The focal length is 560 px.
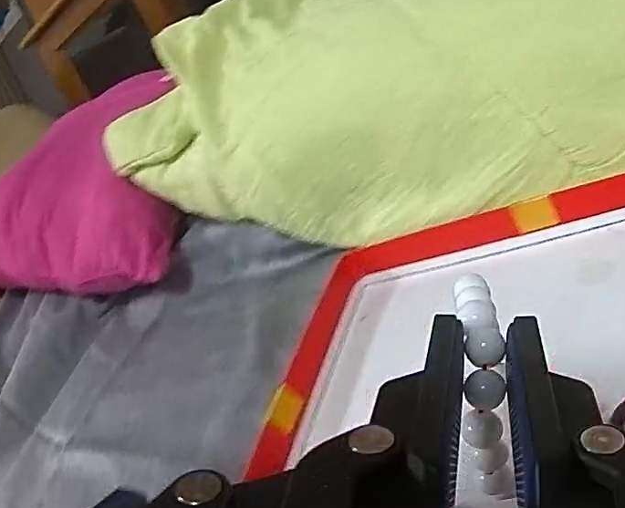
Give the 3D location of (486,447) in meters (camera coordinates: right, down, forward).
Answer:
(0.039, 0.048, 0.125)

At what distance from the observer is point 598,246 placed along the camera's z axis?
28.8 centimetres

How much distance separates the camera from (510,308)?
0.298 m

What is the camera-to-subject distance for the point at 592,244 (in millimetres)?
292

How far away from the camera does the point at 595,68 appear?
29.4 cm

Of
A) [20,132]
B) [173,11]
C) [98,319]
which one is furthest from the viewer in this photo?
[20,132]

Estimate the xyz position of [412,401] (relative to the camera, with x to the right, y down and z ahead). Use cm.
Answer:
(1.7, 2.6, 9.6)

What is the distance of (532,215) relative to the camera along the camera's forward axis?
31.9cm

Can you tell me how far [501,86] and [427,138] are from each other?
0.064 metres

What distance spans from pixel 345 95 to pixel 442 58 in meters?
0.077

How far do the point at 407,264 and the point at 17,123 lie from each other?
41.60 inches

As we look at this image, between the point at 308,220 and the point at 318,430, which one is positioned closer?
the point at 318,430

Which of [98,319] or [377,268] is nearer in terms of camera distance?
[377,268]

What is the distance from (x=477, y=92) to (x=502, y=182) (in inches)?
2.46

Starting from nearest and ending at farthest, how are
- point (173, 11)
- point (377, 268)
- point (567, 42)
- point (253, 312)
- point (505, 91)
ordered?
point (567, 42)
point (505, 91)
point (377, 268)
point (253, 312)
point (173, 11)

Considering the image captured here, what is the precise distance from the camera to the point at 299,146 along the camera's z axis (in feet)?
1.383

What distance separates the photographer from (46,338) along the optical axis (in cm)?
67.0

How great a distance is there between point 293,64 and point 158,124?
0.194 metres

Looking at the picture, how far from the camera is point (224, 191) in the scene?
0.481m

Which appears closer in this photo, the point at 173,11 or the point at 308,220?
the point at 308,220

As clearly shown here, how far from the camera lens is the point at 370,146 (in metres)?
0.395

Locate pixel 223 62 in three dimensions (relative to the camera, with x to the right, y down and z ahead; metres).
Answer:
(-0.091, -0.177, 0.511)

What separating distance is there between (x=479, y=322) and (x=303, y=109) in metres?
0.314
